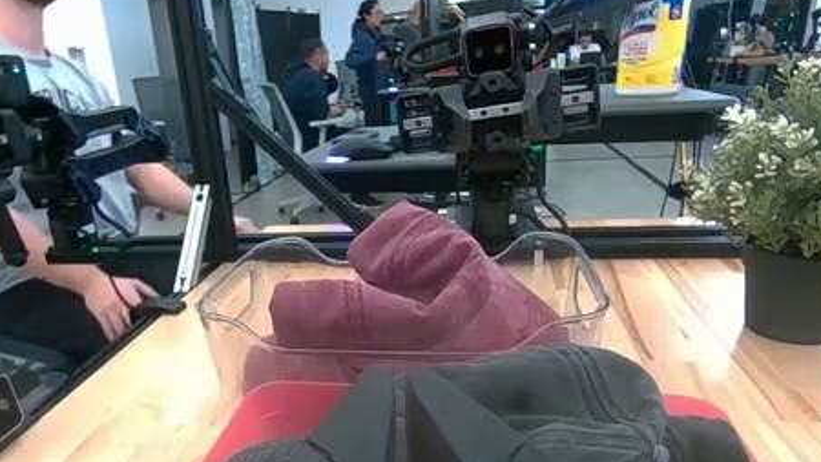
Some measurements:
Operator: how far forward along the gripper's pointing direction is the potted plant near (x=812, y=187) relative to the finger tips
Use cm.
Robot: About 31.1 cm, forward only.
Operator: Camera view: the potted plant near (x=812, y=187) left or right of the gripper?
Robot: Right!
